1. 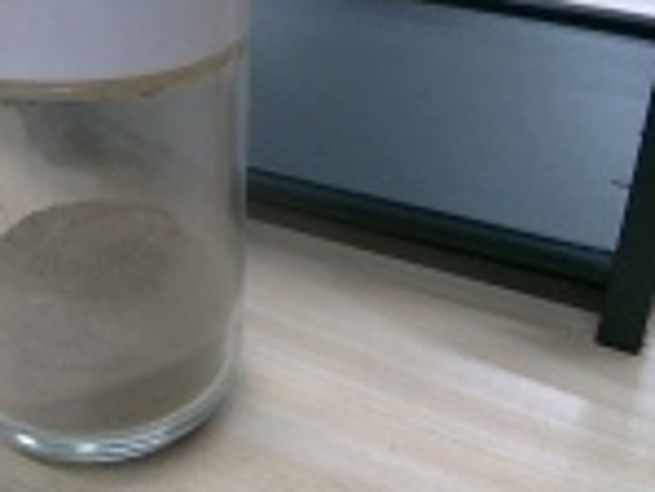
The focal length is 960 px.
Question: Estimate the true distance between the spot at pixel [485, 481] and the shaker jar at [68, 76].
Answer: about 120 millimeters

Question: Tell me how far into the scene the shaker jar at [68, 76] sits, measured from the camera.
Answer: about 157 millimeters

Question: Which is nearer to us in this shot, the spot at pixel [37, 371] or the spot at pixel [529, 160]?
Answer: the spot at pixel [37, 371]

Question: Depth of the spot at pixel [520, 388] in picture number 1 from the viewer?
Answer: about 234 millimeters

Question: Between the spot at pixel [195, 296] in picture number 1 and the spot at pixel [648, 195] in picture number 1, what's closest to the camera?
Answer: the spot at pixel [195, 296] in picture number 1

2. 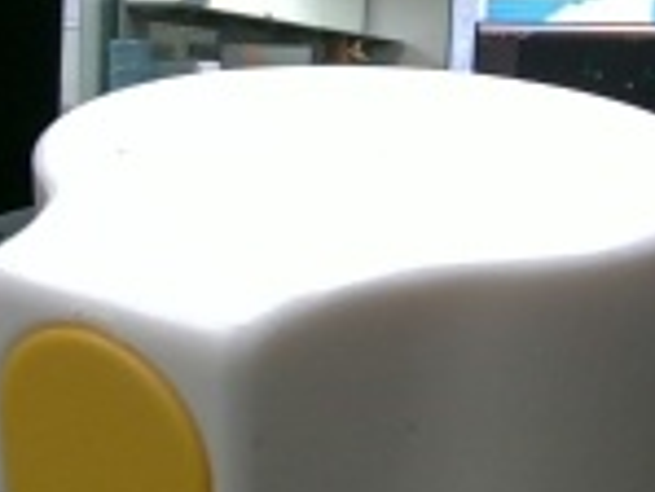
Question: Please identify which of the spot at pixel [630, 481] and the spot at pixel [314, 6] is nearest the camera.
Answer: the spot at pixel [630, 481]

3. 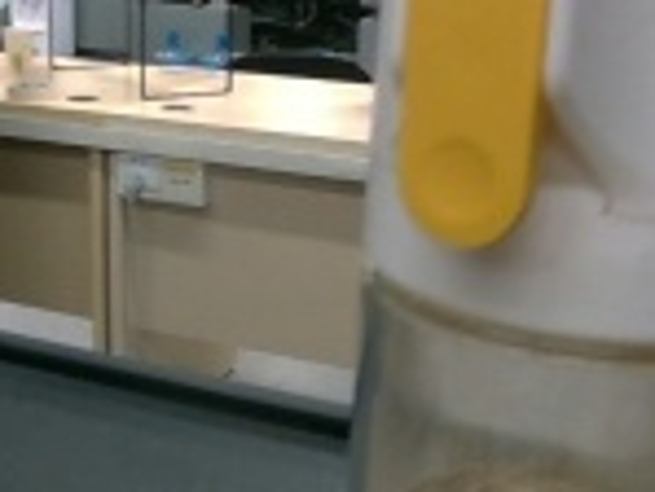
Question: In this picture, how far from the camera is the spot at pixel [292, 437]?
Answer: about 233 millimeters

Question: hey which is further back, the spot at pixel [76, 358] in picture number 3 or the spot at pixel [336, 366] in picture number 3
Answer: the spot at pixel [336, 366] in picture number 3

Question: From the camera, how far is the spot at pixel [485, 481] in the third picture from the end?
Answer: about 206 millimeters

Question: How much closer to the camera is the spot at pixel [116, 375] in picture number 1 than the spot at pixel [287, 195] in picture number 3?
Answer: 1318 millimeters

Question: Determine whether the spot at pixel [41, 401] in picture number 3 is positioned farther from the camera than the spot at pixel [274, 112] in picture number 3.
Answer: no

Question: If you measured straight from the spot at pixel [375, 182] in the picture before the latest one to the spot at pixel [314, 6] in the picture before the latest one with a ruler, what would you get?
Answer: about 5674 millimeters

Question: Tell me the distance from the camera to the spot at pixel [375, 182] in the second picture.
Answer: about 70 millimeters

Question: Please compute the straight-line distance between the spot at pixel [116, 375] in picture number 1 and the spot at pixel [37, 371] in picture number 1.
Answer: about 16 millimeters

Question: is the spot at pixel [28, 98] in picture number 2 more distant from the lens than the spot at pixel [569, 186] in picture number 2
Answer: yes

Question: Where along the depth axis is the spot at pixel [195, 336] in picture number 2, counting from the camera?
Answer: about 55 millimeters

